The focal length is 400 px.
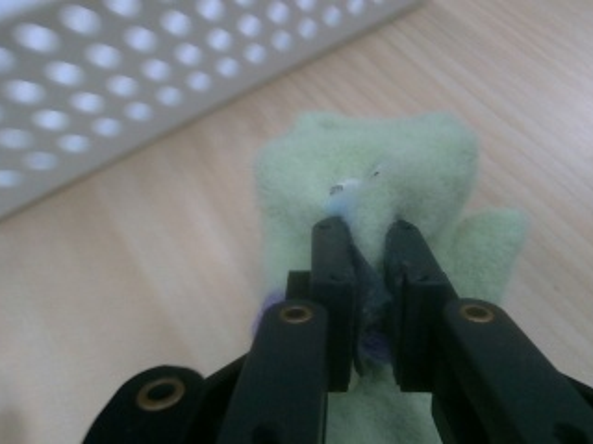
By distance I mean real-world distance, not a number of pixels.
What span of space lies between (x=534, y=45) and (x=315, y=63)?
0.118 m

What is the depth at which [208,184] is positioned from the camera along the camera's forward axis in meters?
0.186

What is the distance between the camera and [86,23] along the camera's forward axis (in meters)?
0.144

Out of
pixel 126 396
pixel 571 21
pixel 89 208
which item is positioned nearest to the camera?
pixel 126 396

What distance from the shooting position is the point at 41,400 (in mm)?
152

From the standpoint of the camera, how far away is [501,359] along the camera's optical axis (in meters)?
0.056

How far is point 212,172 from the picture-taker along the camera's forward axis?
0.189 meters

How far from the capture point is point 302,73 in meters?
0.211

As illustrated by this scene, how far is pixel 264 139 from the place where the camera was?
0.639 ft

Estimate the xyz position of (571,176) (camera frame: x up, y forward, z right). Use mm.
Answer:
(20, 172, 124)

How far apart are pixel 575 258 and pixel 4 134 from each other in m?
0.228

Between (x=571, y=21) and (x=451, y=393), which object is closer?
(x=451, y=393)

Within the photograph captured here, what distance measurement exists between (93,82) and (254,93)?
0.245 ft

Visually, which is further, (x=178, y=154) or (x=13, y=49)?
(x=178, y=154)

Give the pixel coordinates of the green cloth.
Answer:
(367, 174)

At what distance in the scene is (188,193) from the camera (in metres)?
0.185

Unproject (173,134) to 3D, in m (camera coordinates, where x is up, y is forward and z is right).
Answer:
(0.043, 0.200, -0.060)

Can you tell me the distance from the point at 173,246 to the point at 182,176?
1.37 inches

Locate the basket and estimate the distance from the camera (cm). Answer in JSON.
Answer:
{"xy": [115, 84], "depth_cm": 16.8}
